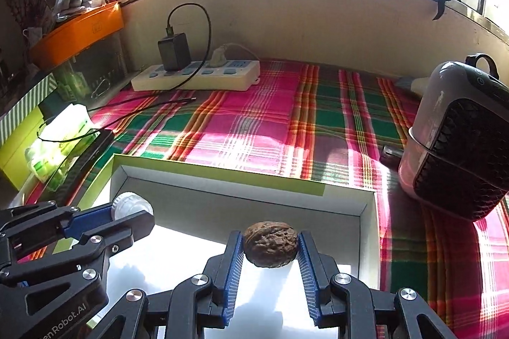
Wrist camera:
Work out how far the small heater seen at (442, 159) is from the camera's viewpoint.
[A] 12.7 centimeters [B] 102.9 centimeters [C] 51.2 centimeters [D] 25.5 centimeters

[A]

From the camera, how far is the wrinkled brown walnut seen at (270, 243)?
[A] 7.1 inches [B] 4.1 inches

[B]

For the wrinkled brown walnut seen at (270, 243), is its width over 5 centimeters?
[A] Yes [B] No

[B]

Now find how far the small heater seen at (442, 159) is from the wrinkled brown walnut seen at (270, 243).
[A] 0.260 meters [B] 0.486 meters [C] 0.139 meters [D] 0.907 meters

[C]

